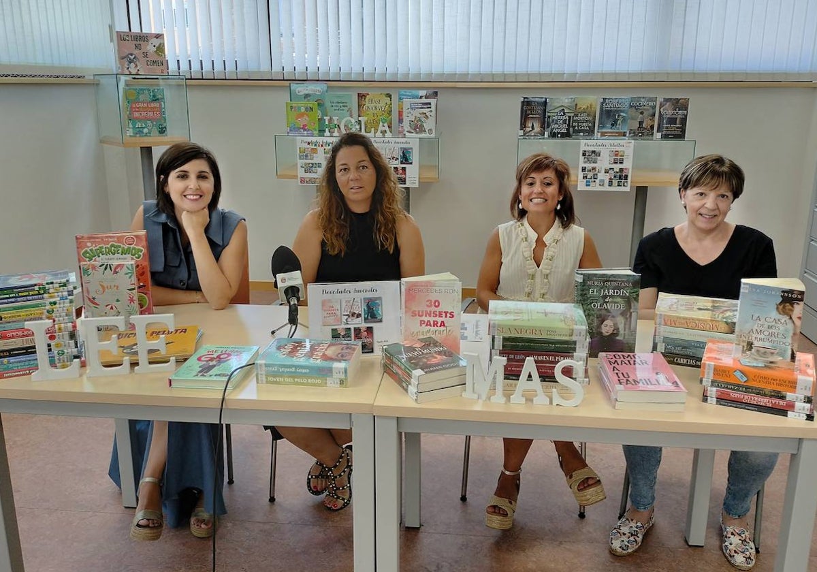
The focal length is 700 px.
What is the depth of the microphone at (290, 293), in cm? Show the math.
Opposite edges: (287, 246), (289, 334)
True size across the line of sight ~ 25.8 cm
Size in the image = sqrt((289 - 287)**2 + (334 - 246)**2) = 88 px
Depth = focal length * true size / size in the image = 700 * 25.8 / 88 = 205.2 cm
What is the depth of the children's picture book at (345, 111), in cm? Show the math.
Opposite edges: (339, 92), (339, 135)
True size across the line of sight ~ 26.9 cm
Size in the image = 135 - 92 = 43 px
Depth = focal length * true size / size in the image = 700 * 26.9 / 43 = 437.9 cm
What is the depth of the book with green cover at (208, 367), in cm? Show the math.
Opposite edges: (169, 385), (258, 347)
True size across the line of sight ~ 24.3 cm
Size in the image = sqrt((258 - 169)**2 + (385 - 347)**2) = 97 px
Depth = focal length * true size / size in the image = 700 * 24.3 / 97 = 175.4 cm
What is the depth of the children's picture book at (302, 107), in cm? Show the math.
Opposite edges: (307, 82), (307, 134)
True size across the line of sight ~ 32.3 cm
Size in the image = 134 - 82 = 52 px
Depth = focal length * true size / size in the image = 700 * 32.3 / 52 = 434.8 cm
